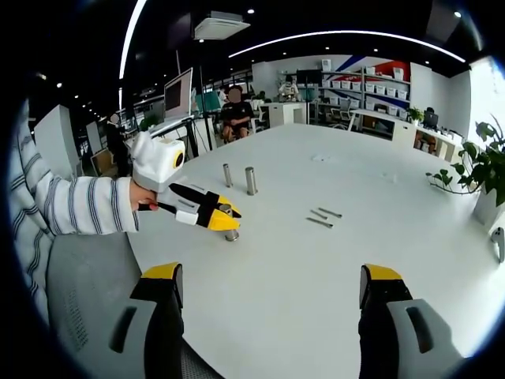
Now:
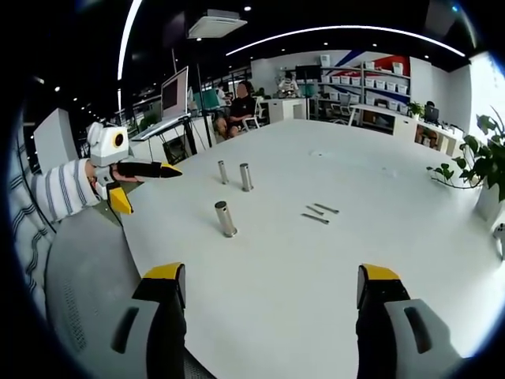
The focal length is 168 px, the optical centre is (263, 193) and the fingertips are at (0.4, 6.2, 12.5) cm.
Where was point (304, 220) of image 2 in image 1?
[308, 224]
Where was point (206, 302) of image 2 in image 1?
[206, 303]
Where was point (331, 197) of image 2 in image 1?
[334, 202]
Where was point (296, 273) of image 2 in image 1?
[301, 275]
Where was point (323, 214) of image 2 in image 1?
[326, 218]
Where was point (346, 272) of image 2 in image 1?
[349, 274]
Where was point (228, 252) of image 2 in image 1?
[231, 255]
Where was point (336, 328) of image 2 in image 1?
[340, 328]
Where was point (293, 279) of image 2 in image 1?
[298, 281]
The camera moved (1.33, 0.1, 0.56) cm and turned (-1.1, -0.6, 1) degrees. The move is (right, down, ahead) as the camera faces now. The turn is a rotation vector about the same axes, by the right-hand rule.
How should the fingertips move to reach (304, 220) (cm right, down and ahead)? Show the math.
Same point in image 1: (308, 224)
Lens distortion: small
Corrected for the turn = (308, 224) rotated by (1.1, 0.6, -1) degrees = (310, 220)
Disparity in x = 310 - 304 = 6 px, too small to triangulate
Depth by eye ~ 29.4 cm
Right of the camera ~ 7.4 cm
Down from the camera ~ 4.9 cm
From the fingertips = (right, down, depth) - fingertips = (7.4, 4.9, 29.4) - (0.4, 6.2, 12.5) = (7.0, -1.3, 16.9) cm
If I closed now, would that point be between the fingertips? no
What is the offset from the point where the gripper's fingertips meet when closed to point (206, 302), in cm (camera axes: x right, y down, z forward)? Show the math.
Same point in image 1: (206, 303)
Lens distortion: too large to triangulate
Depth by eye ~ 18.1 cm
Right of the camera ~ -7.6 cm
Down from the camera ~ 14.6 cm
From the fingertips = (right, down, depth) - fingertips = (-7.6, 14.6, 18.1) - (0.4, 6.2, 12.5) = (-8.0, 8.4, 5.6) cm
If I closed now, would that point be between the fingertips? no
